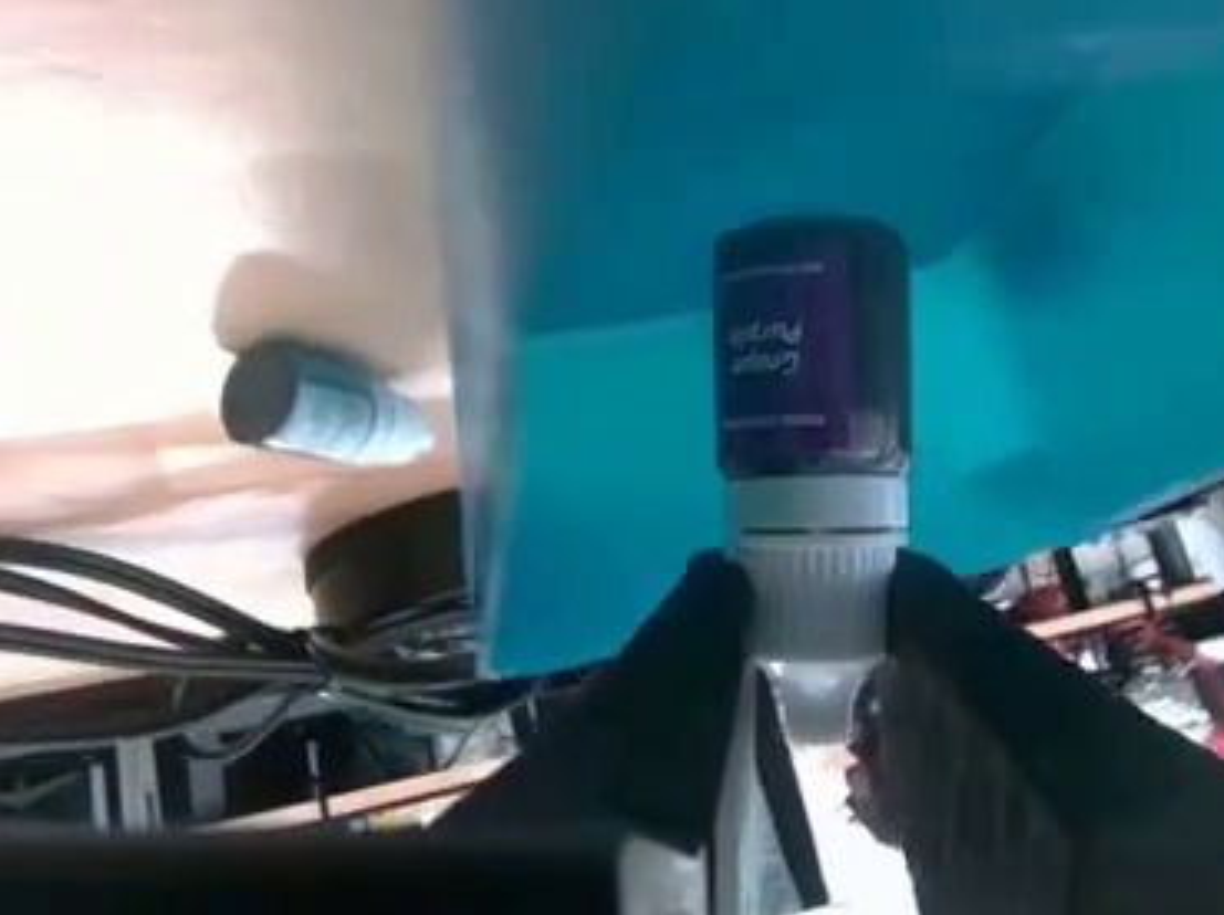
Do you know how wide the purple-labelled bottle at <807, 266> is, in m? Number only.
0.016
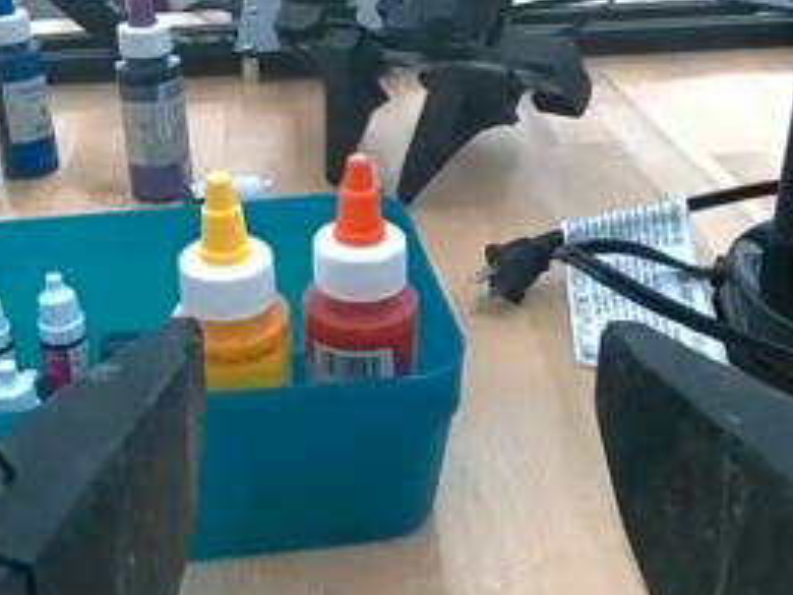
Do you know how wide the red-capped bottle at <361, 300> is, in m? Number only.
0.025
